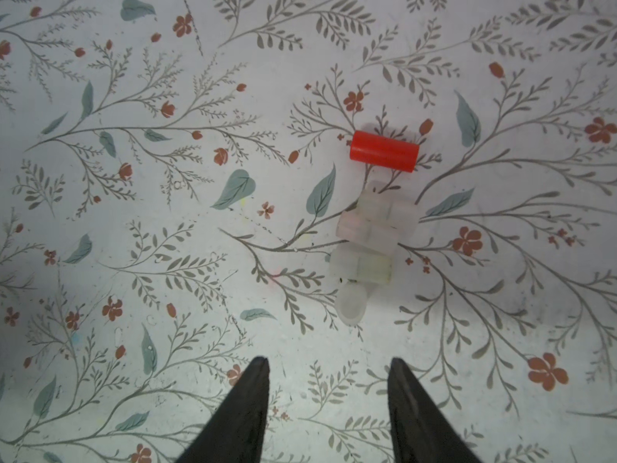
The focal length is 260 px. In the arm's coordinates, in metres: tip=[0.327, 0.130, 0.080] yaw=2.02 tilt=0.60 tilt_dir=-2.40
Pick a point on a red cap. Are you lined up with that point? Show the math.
Red cap: at (375, 150)
Going straight down, the gripper lands at: (346, 325)
Offset right in the image ≈ 0.020 m
Offset up in the image ≈ 0.096 m
Image right, in the arm's axes = (cos(yaw), sin(yaw)) = (cos(2.02), sin(2.02)) = (-0.434, 0.901)
Image up, in the arm's axes = (-sin(yaw), cos(yaw)) = (-0.901, -0.434)
Move = offset right · image right + offset up · image up = 0.020 · (-0.434, 0.901) + 0.096 · (-0.901, -0.434) = (-0.095, -0.024) m
Goal = tip + move = (0.327, 0.130) + (-0.095, -0.024) = (0.232, 0.106) m
Distance to move = √((-0.095)² + (-0.024)²) = 0.098 m
Lined up (within 0.02 m)? 0.098 ≥ 0.02, so no
